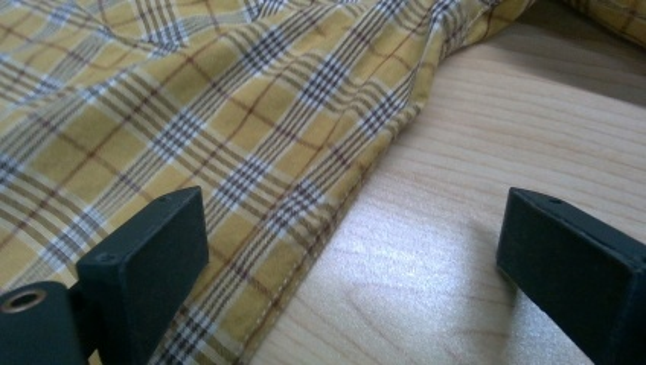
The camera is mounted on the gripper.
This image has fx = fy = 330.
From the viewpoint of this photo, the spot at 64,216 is 10.8 centimetres away.
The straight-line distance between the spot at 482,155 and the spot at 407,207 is 3.6 centimetres.
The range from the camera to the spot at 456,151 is 12.3 centimetres.
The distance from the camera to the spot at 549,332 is 9.4 centimetres.
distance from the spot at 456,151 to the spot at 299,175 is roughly 5.9 centimetres
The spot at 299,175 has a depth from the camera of 11.3 centimetres.
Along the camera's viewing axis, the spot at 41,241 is 10.6 centimetres out.
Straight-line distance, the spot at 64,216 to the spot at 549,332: 15.3 centimetres.
